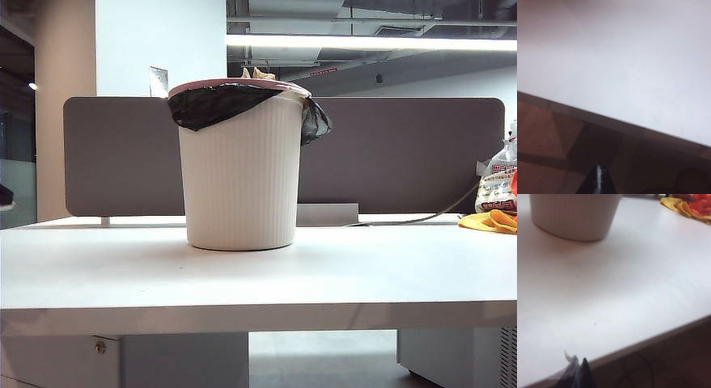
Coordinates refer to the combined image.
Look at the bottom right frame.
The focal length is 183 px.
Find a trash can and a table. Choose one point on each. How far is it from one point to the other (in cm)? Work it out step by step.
Trash can: at (573, 216), depth: about 35.9 cm
Table: at (586, 299), depth: about 28.2 cm
Offset in the image plane: about 16.1 cm
Depth offset = 35.9 - 28.2 = 7.7 cm
Total distance = sqrt(offset in the image plane^2 + depth offset^2) = sqrt(16.1^2 + 7.7^2) = 17.8 cm
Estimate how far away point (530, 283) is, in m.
0.277
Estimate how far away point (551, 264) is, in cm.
32.4
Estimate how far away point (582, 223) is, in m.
0.372
